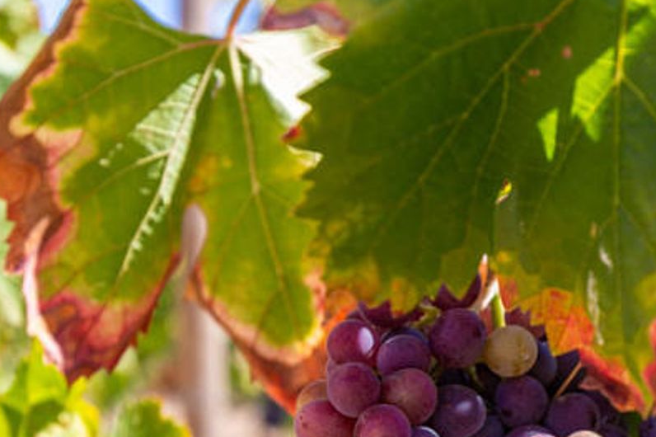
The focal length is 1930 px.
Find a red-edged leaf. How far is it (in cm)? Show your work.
Position in the image: (146, 179)
Edge pixels: (60, 20), (282, 359)
Size in pixels = √((282 - 60)² + (359 - 20)²) = 405 px
True size ≈ 11.2 cm
Distance from the camera = focal length · true size / size in pixels = 1930 · 11.2 / 405 = 53.4 cm
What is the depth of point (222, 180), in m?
0.548
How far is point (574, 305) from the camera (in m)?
0.431
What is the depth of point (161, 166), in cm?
53.9
